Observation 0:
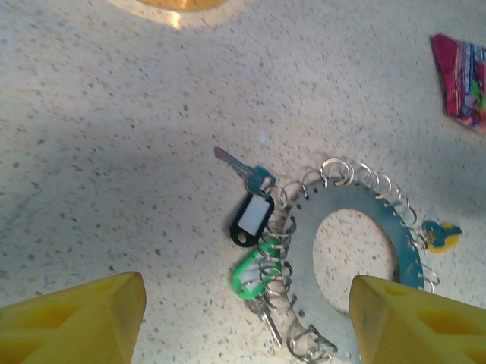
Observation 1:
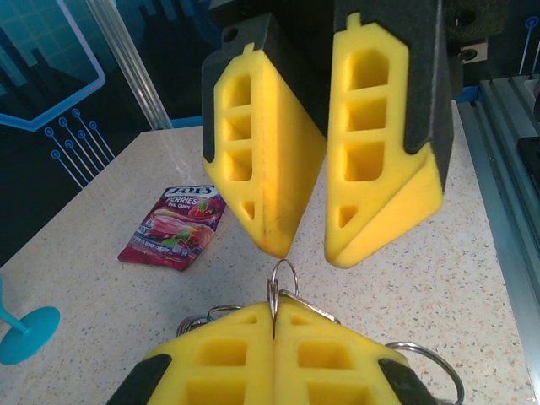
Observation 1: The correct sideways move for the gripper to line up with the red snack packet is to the left.
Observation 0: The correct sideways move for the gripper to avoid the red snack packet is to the left.
